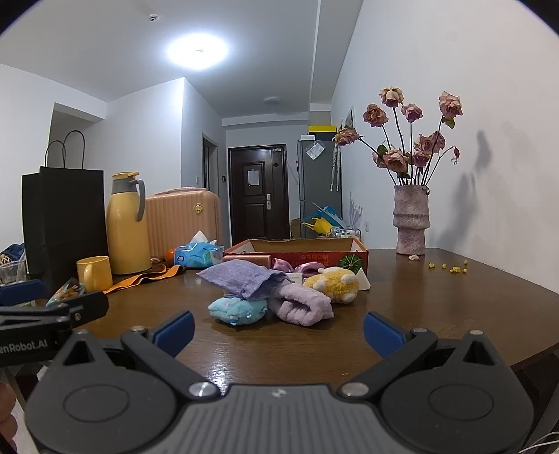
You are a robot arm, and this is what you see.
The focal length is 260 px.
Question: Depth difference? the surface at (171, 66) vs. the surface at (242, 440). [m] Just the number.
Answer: 2.27

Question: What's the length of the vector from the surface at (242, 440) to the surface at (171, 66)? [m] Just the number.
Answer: 3.46

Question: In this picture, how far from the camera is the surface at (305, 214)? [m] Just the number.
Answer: 3.38

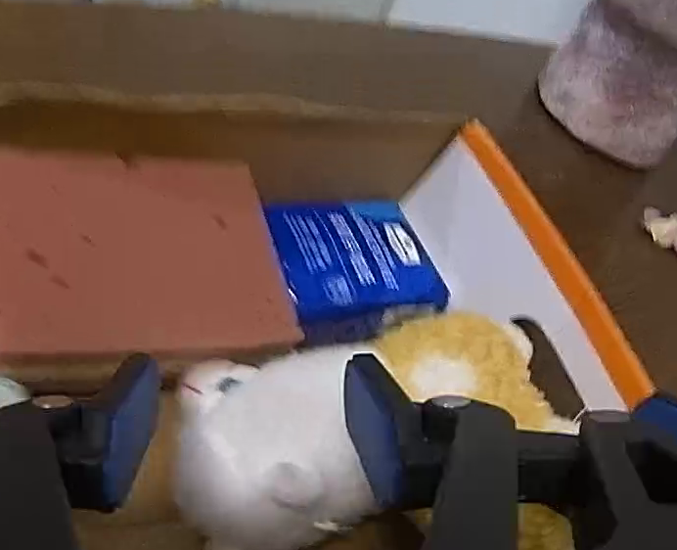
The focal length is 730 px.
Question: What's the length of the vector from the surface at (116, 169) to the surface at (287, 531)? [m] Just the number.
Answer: 0.12

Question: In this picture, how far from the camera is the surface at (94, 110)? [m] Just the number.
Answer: 0.22

